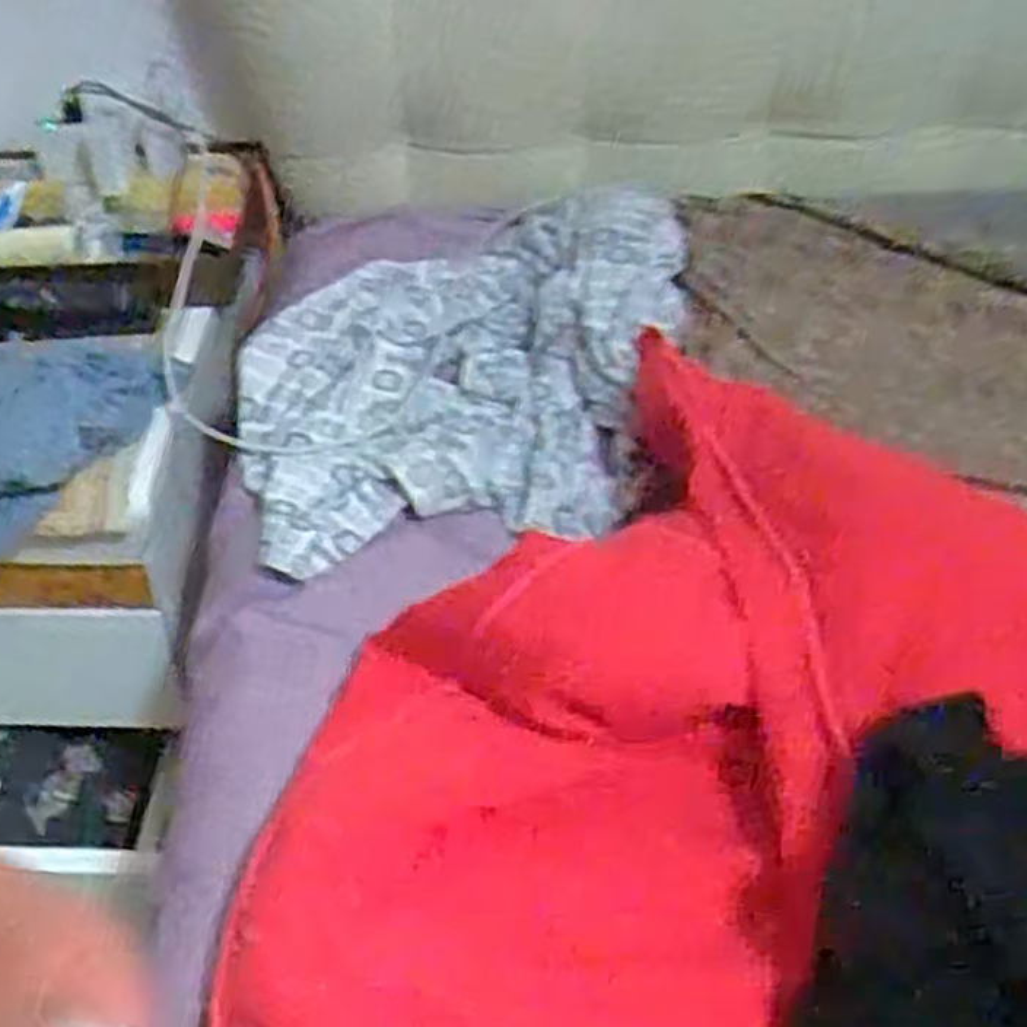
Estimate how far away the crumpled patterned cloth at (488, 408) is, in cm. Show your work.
Opposite edges: (253, 330), (681, 330)
Physical size ≈ 28.8 cm
Size in the image = 681 - 253 = 428 px
Focal length ≈ 1140 px
Distance from the camera = focal length × physical size / size in the image = 1140 × 28.8 / 428 = 76.7 cm
